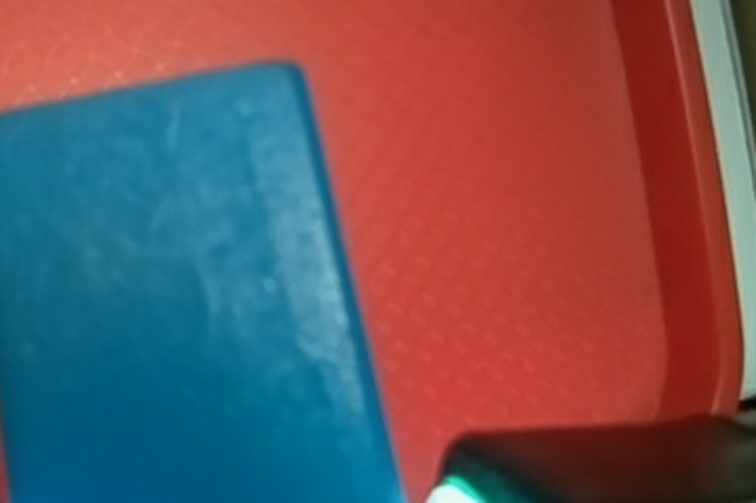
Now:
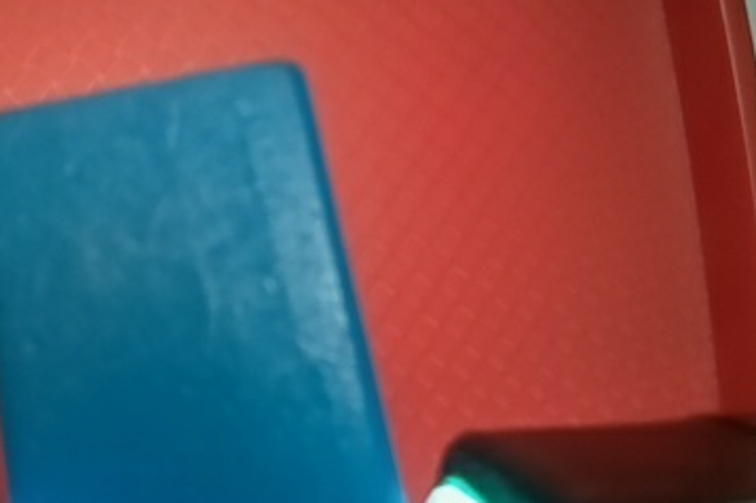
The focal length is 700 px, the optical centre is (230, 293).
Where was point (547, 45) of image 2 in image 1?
[494, 6]
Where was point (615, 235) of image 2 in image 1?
[563, 187]
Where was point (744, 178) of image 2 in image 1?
[684, 129]
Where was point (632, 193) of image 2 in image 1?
[578, 146]
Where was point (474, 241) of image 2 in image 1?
[428, 193]
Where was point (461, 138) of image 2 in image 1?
[413, 94]
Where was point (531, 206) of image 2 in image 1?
[481, 159]
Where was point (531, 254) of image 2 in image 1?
[482, 205]
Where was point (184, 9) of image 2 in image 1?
out of view
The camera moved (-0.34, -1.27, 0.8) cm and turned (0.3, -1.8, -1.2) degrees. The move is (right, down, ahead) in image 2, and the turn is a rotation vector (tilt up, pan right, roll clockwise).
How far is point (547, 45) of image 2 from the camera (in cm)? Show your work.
In image 1: (494, 6)
Lens distortion: too large to triangulate
Depth ≈ 20.2 cm
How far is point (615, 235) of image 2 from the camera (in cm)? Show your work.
In image 1: (563, 187)
Lens distortion: too large to triangulate
Depth ≈ 20.7 cm
